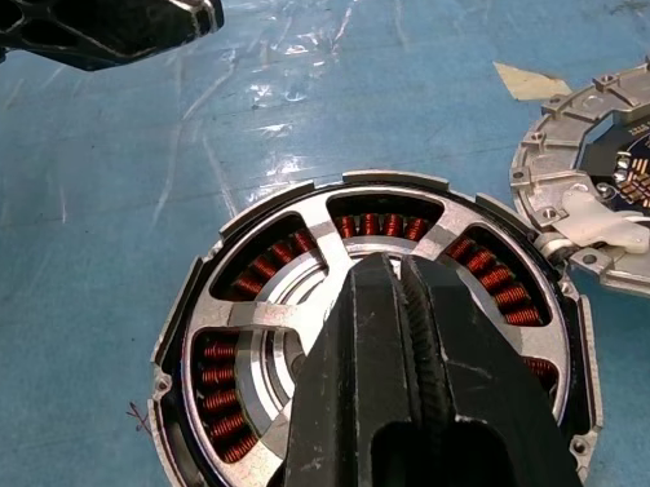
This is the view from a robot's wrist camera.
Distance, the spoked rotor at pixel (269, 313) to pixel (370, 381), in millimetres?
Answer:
Approximately 56 mm.
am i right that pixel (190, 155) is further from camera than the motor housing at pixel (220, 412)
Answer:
Yes.
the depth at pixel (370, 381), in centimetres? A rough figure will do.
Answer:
Approximately 6 cm.
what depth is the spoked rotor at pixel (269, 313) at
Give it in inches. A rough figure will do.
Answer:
Approximately 5 in.
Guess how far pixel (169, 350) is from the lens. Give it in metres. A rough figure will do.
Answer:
Approximately 0.11 m.
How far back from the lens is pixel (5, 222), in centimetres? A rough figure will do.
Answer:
Approximately 19 cm.
